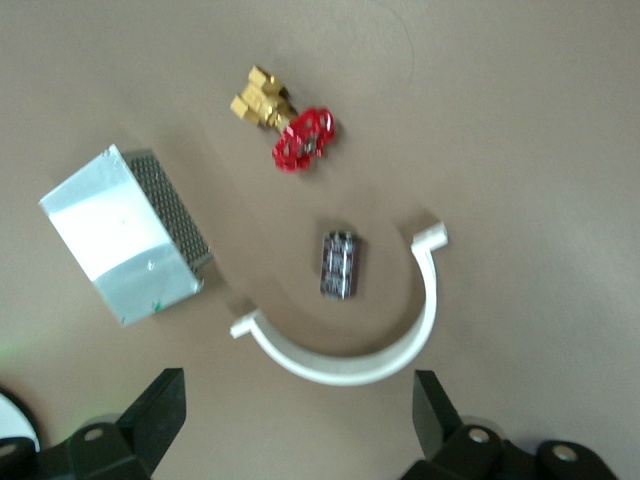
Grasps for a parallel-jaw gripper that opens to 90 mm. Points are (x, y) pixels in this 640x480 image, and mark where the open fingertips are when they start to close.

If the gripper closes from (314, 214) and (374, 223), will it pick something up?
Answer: No

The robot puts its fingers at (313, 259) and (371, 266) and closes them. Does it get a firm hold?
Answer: Yes

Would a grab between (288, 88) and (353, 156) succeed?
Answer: Yes

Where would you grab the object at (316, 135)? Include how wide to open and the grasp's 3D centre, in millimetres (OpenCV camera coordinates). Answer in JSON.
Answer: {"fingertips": [[284, 120], [331, 158]], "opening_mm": 43, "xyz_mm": [-11, -75, 276]}

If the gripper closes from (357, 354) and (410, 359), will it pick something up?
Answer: No

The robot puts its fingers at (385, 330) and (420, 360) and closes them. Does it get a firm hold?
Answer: Yes

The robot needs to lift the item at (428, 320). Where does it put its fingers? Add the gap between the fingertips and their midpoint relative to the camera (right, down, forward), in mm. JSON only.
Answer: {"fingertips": [[372, 335], [393, 378]], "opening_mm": 45, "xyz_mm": [51, 96, 330]}

